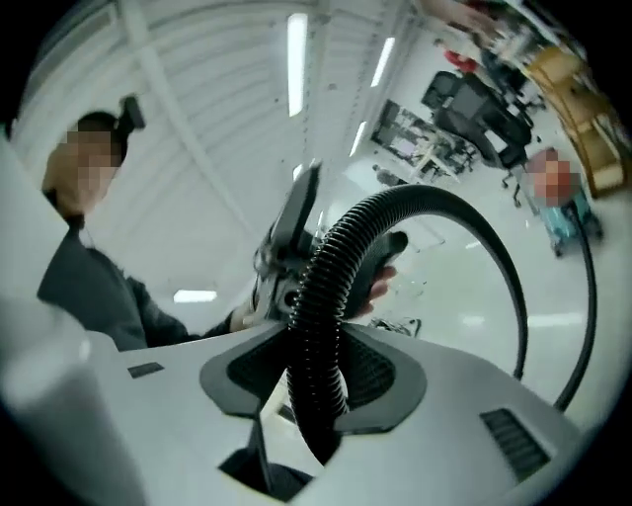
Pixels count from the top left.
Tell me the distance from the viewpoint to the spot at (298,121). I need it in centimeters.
~220.1 centimeters
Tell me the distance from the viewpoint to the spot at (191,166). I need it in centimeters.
~137.0 centimeters
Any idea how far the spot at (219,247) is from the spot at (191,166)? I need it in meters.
~1.763 meters
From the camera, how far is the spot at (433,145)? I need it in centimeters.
~178.2 centimeters
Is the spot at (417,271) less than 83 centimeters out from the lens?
no
